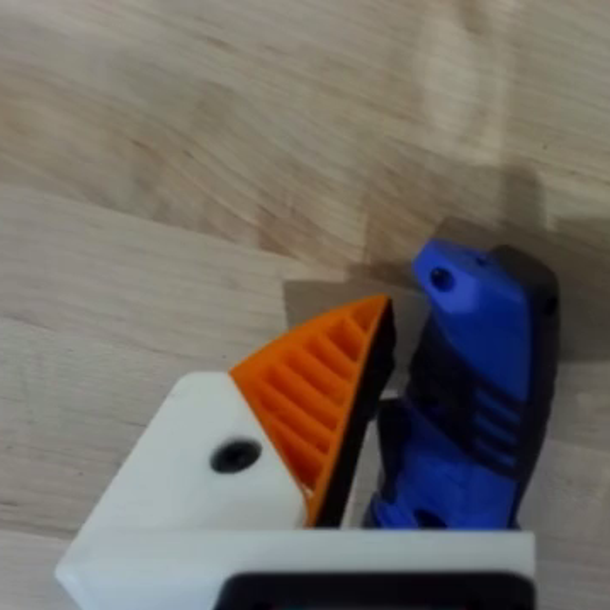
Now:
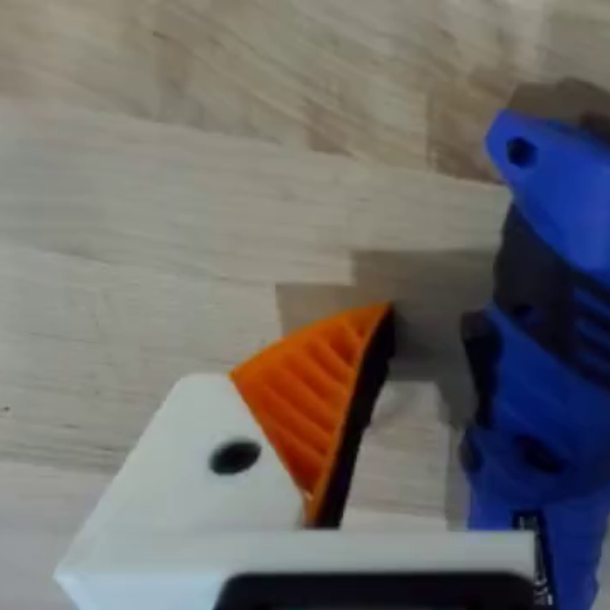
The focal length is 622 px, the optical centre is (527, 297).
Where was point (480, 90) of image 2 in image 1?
[413, 217]
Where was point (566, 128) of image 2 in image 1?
[481, 259]
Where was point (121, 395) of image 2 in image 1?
[36, 453]
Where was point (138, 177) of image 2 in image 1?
[94, 257]
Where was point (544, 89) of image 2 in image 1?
[466, 222]
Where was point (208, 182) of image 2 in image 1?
[160, 267]
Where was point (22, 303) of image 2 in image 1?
out of view
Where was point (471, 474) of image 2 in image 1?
hidden
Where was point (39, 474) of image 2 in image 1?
out of view
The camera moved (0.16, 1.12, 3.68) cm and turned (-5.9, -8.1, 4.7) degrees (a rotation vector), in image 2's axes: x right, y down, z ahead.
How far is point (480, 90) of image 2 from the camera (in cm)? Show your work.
Same point in image 1: (413, 217)
Lens distortion: small
Without the rotation = (413, 217) rotated by (5.9, 8.1, -4.7) degrees = (492, 159)
Shift in y = 159 - 90 = 69 px
Pixels from centre = 159 - 297 = -138 px
Depth = (focal length * move down - pixels from centre * move ahead) / shift = (622 * 1.12 - (-138) * 3.68) / 69 = (696.64 - (-507.84)) / 69 = 1204.48 / 69 = 17.5 cm
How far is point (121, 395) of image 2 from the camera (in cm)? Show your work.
Same point in image 1: (36, 453)
Lens distortion: small
Without the rotation = (36, 453) rotated by (5.9, 8.1, -4.7) degrees = (183, 407)
Shift in x = 183 - 121 = 62 px
Pixels from centre = 183 - 527 = -344 px
Depth = (focal length * move right - pixels from centre * move ahead) / shift = (622 * 0.16 - (-344) * 3.68) / 62 = (99.52 - (-1265.92)) / 62 = 1365.44 / 62 = 22.0 cm
